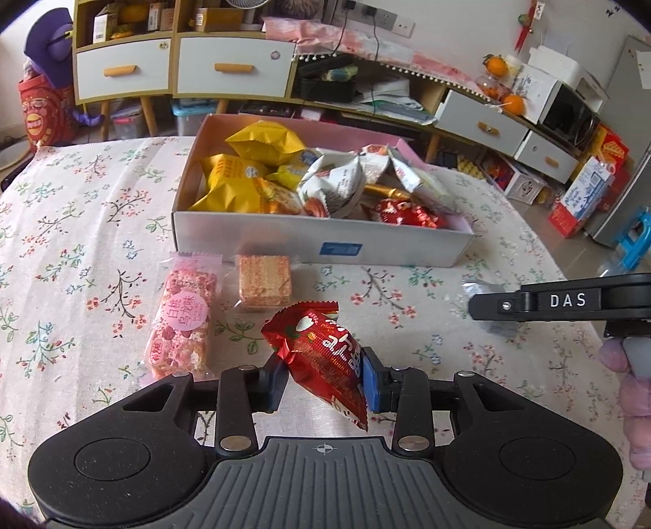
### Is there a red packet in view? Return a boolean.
True

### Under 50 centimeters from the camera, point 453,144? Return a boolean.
False

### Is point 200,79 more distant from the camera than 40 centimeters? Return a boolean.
True

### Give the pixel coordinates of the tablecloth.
81,228

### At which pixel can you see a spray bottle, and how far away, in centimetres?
Spray bottle not found

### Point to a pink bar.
183,322

